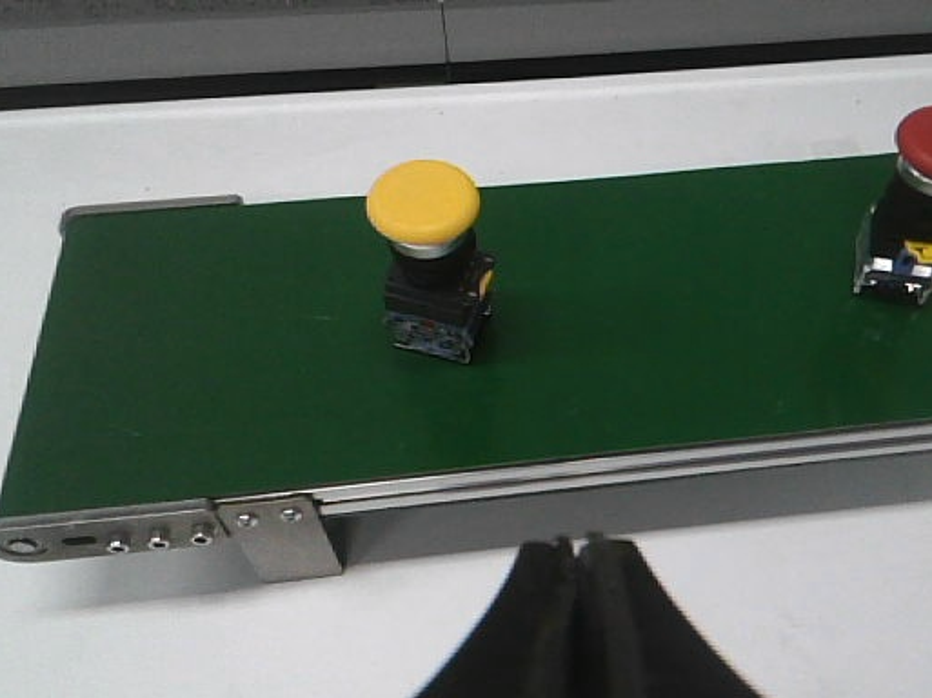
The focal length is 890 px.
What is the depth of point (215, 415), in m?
0.338
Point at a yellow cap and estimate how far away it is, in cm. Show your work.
Location: (426, 200)
Opposite edges: (367, 202), (478, 202)
Apparent size = 478 - 367 = 111 px
Actual size ≈ 3.7 cm
Distance = focal length × actual size / apparent size = 890 × 3.7 / 111 = 29.7 cm
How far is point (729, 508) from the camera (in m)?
0.400
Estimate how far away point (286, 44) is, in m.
0.534
